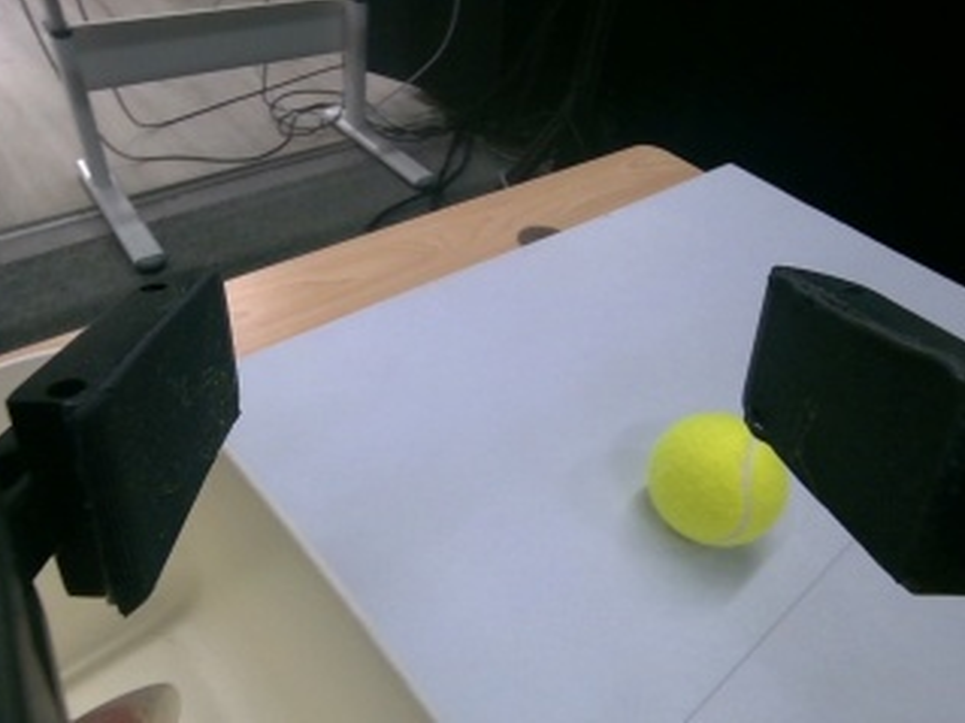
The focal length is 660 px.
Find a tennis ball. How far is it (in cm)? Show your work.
Position in the image: (715, 473)
Opposite edges: (665, 432), (763, 530)
Apparent span = √((763 − 665)² + (530 − 432)²) = 139 px
Physical span ≈ 6.3 cm
Distance from the camera = focal length × physical span / apparent span = 660 × 6.3 / 139 = 29.9 cm
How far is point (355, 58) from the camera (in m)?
1.901
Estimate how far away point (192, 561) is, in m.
0.272
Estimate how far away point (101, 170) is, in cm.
160.4
